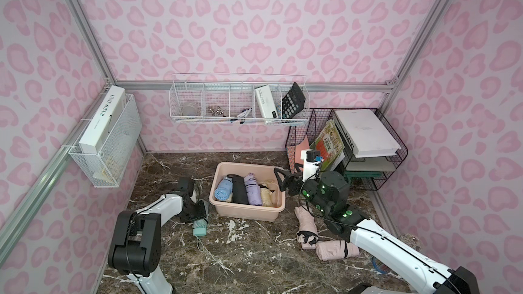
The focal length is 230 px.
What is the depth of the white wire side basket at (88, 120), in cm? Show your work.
Physical span ~ 24.8 cm
Endpoints: (68, 151), (108, 88)
Apparent span = sqrt((108 - 68)**2 + (151 - 88)**2) = 75 px
Distance = focal length * physical span / apparent span = 230 * 24.8 / 75 = 76.1 cm
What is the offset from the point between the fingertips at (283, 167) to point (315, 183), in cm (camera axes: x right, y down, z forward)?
7.4, 4.7, -9.5
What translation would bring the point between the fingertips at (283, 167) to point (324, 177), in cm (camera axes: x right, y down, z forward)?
7.0, 2.7, -17.9
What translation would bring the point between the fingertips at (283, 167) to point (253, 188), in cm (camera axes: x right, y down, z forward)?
-8.7, 8.6, 20.2
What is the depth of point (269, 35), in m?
0.844
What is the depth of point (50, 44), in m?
0.672
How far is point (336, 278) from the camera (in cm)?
81.9
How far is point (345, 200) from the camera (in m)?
0.592
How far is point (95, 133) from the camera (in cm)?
68.4
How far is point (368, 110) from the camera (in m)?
1.069
